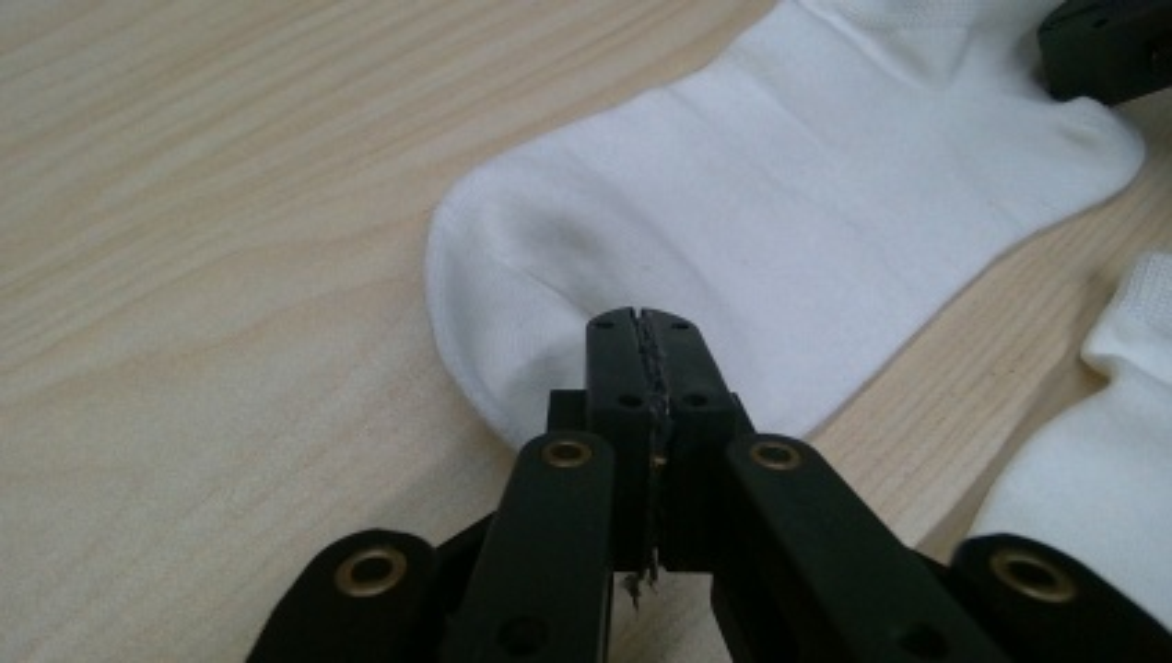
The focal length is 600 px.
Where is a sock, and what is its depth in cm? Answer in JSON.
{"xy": [791, 197], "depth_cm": 12.5}
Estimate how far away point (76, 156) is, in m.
0.128
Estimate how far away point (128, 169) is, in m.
0.127
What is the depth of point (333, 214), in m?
0.127
